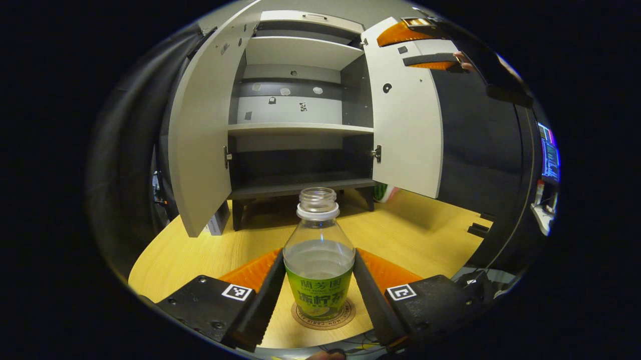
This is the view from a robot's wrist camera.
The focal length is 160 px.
Q: At which pixel can you see the table, and how far away, in mm?
A: [200, 255], 289 mm
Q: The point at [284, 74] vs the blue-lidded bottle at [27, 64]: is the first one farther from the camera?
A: I can't tell, because I don't see any blue-lidded bottle.
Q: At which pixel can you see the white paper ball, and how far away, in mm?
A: This photo doesn't show any white paper ball.
